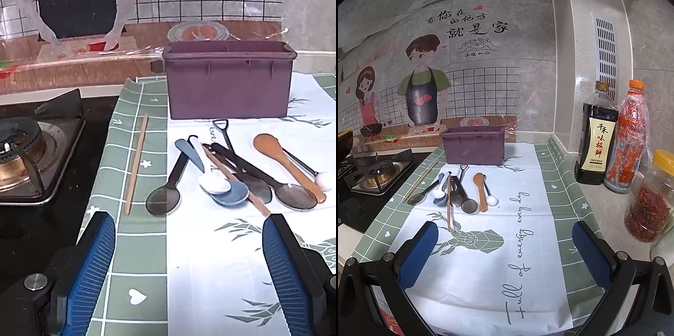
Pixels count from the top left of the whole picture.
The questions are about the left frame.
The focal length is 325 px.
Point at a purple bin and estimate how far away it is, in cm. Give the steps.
Position in the image: (228, 82)
Opposite edges: (168, 80), (290, 78)
Apparent size = √((290 − 168)² + (80 − 78)²) = 122 px
Real size ≈ 18.2 cm
Distance from the camera = focal length × real size ÷ apparent size = 325 × 18.2 ÷ 122 = 48.5 cm
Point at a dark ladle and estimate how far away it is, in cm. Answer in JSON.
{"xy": [294, 196], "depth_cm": 33.6}
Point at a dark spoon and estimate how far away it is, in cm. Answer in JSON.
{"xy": [166, 196], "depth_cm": 34.5}
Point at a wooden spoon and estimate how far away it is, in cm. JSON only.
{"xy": [283, 158], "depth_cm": 39.5}
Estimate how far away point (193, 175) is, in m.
0.379
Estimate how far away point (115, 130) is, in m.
0.451
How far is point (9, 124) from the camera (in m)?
0.432
